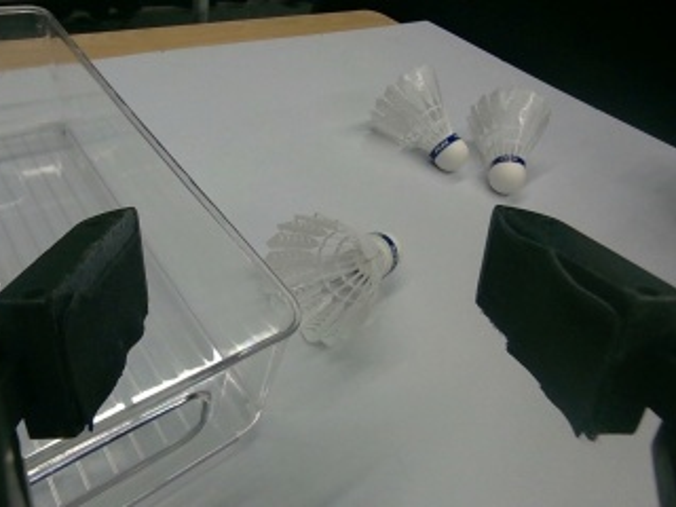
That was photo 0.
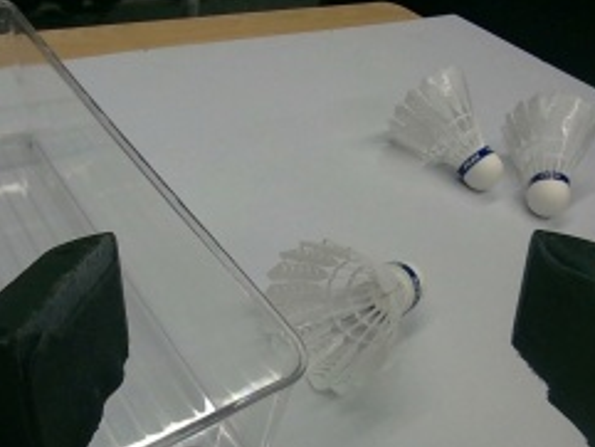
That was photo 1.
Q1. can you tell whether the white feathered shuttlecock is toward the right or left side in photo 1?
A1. right

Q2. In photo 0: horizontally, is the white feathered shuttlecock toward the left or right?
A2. right

